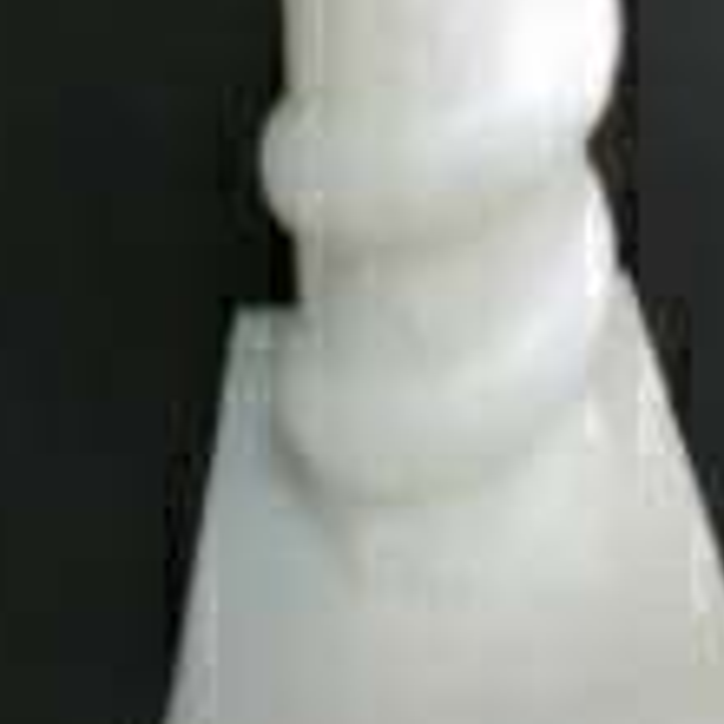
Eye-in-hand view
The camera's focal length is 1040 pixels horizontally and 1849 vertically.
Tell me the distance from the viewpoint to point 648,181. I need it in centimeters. Maybe 9.5 centimeters.
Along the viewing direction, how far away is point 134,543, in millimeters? It's roughly 101 millimeters from the lens.
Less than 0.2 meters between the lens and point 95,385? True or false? True.
